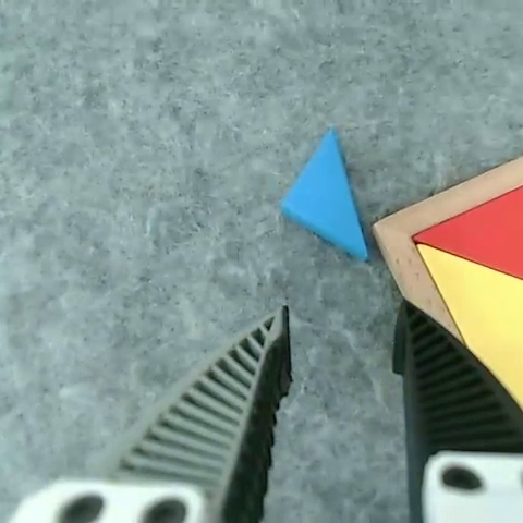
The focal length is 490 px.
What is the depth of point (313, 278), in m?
0.161
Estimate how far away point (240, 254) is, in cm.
16.0
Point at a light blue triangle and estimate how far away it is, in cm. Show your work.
Position in the image: (318, 202)
Edge pixels: (285, 212), (351, 194)
Apparent size = sqrt((351 - 285)**2 + (212 - 194)**2) = 68 px
Actual size ~ 2.2 cm
Distance from the camera = focal length * actual size / apparent size = 490 * 2.2 / 68 = 15.9 cm
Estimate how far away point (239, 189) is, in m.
0.164
